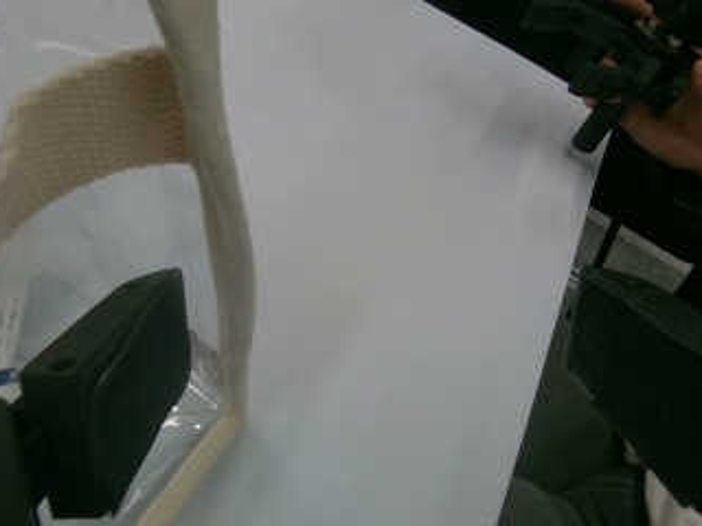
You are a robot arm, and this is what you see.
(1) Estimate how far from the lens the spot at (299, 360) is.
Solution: 0.249 meters
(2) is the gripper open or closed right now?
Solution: it's open
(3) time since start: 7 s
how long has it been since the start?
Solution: it's been 7 seconds since the start.
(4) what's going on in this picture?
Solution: a clear plastic bag with cream fabric trim sits on a white table between two dark gripper jaws, with someone's hand holding a black device in the top right corner.
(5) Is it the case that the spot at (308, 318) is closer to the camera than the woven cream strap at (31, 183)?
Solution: no
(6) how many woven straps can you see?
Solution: just one
